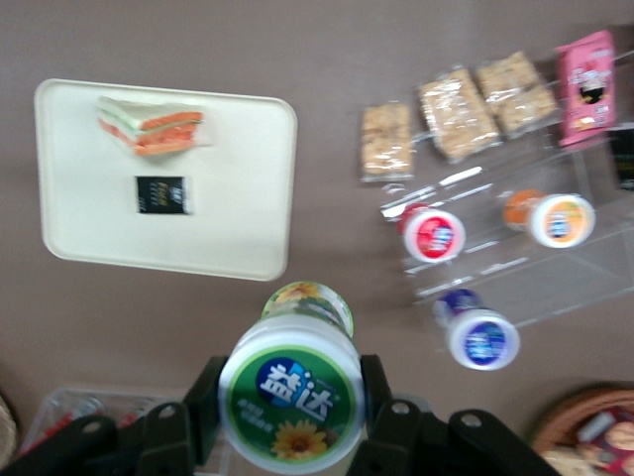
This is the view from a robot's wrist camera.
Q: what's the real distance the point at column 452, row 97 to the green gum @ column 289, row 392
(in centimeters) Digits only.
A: 46.8
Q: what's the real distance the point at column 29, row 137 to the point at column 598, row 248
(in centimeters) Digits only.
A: 85.6
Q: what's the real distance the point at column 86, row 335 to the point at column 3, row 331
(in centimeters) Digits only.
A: 14.4
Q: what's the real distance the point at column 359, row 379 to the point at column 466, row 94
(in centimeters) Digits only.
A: 46.1
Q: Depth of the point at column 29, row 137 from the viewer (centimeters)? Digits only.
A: 56.4
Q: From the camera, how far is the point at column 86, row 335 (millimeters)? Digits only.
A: 626
